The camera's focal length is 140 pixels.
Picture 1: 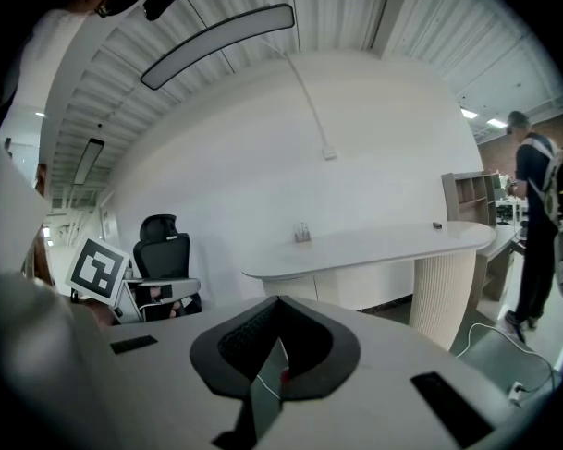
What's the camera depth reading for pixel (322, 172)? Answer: Pixel (322, 172) sits 897mm from the camera.
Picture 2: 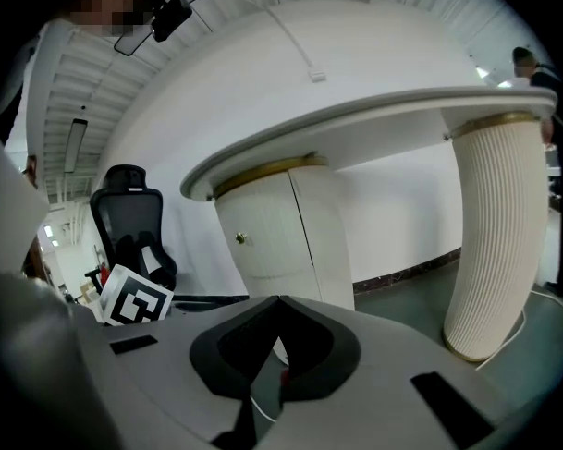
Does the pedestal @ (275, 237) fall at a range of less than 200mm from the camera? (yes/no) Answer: no
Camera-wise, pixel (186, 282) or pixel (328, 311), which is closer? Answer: Comparing pixel (186, 282) with pixel (328, 311), the nearer to the camera is pixel (328, 311).
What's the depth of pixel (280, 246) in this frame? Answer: The range from the camera to pixel (280, 246) is 302mm.
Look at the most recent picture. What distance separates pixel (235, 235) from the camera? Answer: Measured from the camera, pixel (235, 235) is 324mm away.
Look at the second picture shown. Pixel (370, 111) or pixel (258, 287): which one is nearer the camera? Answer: In the comparison between pixel (370, 111) and pixel (258, 287), the closer to the camera is pixel (370, 111).
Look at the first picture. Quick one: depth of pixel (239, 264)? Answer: The image puts pixel (239, 264) at a depth of 1045mm.
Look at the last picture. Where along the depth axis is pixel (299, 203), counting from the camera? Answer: The estimated depth of pixel (299, 203) from the camera is 293mm.
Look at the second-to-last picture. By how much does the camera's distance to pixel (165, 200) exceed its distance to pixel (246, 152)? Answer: The front-to-back separation from pixel (246, 152) back to pixel (165, 200) is 154mm.
